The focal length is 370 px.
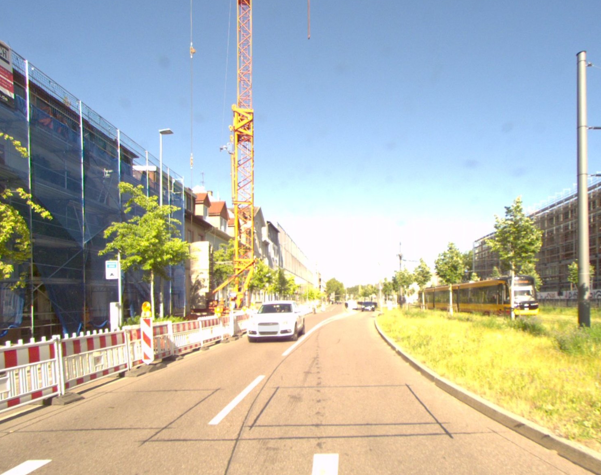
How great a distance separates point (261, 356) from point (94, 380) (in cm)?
482

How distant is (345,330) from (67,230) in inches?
529

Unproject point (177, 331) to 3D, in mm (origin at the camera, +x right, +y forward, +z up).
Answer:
(-3619, 10847, -2825)

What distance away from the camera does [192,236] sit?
31.7 m

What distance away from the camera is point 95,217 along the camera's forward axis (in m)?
19.2

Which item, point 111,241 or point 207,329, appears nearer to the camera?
point 207,329

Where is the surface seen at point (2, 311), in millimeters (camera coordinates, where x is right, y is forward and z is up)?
(-10752, 13711, -2751)

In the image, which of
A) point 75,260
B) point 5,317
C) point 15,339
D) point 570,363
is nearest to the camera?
point 570,363

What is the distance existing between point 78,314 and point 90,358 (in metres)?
11.7

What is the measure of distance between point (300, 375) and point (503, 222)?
44.7ft

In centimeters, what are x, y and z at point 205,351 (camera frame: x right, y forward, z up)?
(-327, 1246, -395)

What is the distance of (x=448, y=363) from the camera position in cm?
738

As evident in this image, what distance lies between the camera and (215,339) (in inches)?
545

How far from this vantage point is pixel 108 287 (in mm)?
17092

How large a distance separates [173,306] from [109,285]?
10032 millimetres

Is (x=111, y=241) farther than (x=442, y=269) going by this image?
No

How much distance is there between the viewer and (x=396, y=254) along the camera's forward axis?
5186 centimetres

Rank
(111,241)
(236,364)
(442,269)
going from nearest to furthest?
(236,364), (111,241), (442,269)

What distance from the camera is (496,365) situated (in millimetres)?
6487

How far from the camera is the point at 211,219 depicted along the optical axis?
40540 millimetres

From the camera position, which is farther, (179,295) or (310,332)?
(179,295)

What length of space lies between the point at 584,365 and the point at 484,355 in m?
1.81

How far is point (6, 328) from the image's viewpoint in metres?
12.0
